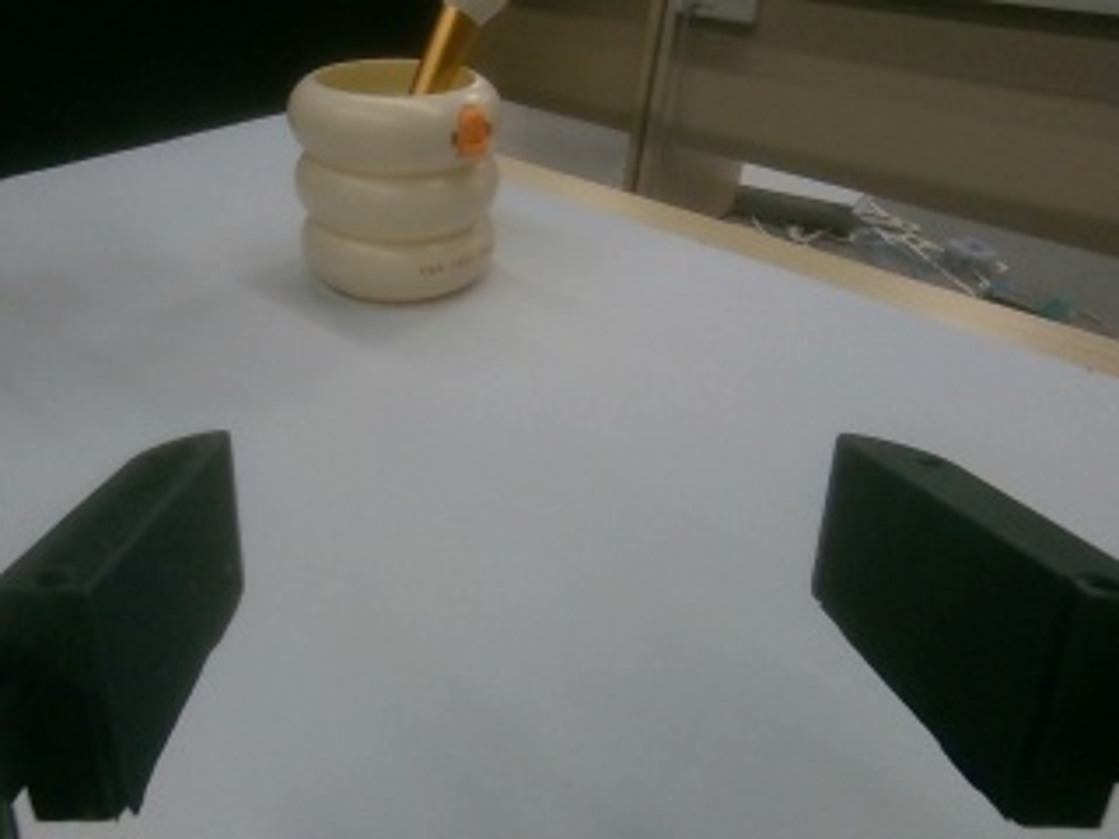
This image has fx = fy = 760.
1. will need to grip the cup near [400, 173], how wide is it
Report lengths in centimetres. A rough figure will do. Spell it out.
Ten centimetres.
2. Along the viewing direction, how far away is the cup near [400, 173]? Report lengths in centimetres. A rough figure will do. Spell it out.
Thirty-five centimetres.
